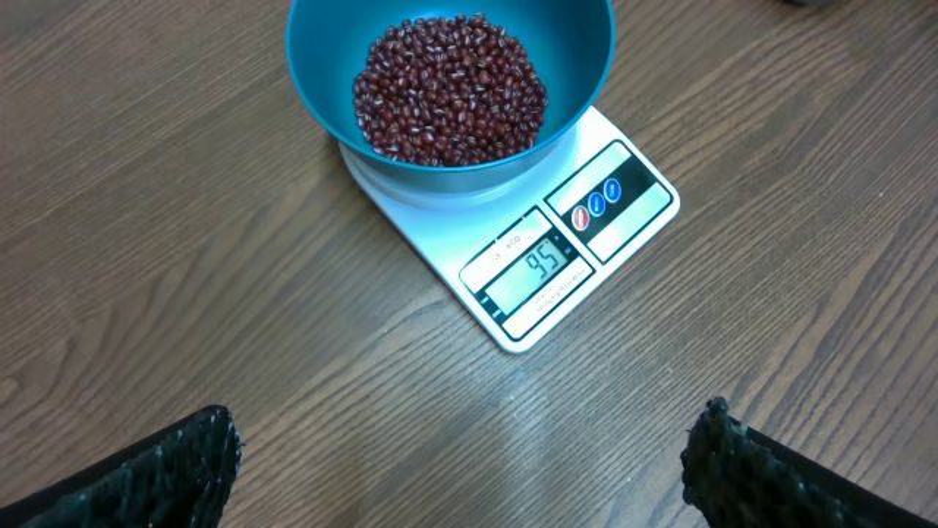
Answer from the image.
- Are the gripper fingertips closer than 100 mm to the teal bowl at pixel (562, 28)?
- No
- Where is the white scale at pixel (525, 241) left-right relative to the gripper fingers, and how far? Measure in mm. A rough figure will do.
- Right: 33 mm
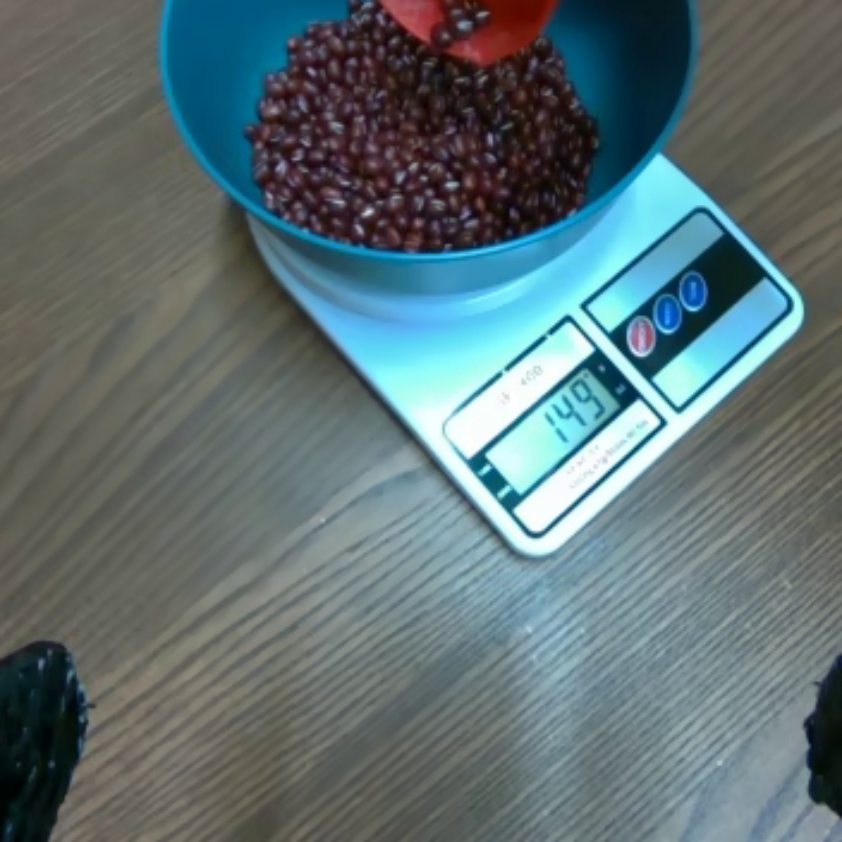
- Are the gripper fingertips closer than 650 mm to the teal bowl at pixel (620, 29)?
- Yes
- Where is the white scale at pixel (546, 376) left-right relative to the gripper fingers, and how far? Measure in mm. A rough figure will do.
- Right: 32 mm
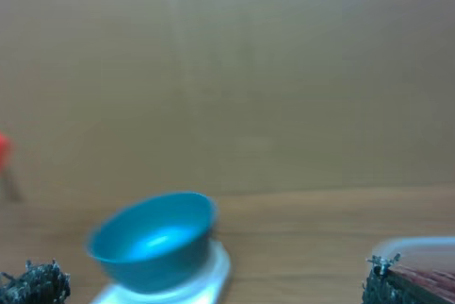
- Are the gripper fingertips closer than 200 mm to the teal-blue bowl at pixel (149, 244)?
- No
